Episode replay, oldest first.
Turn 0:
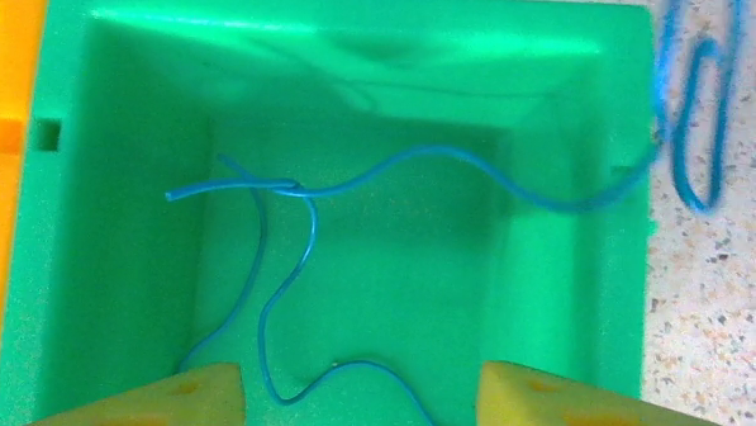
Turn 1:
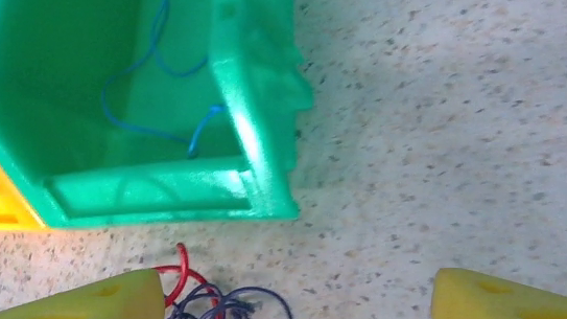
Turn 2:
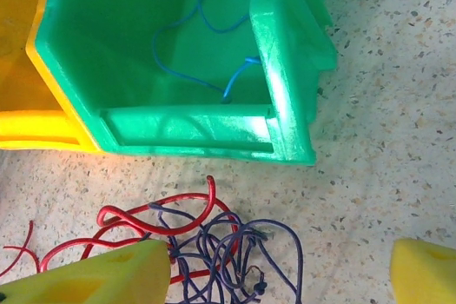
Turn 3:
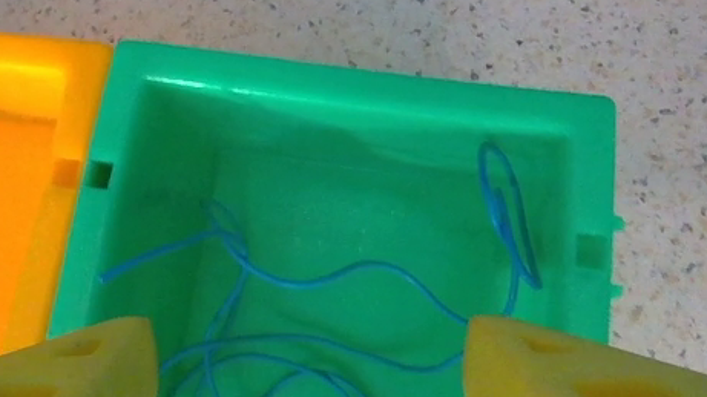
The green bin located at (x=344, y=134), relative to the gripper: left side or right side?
right
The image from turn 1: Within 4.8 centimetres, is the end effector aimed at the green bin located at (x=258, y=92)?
yes
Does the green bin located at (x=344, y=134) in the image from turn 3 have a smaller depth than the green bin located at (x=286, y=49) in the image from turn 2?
no
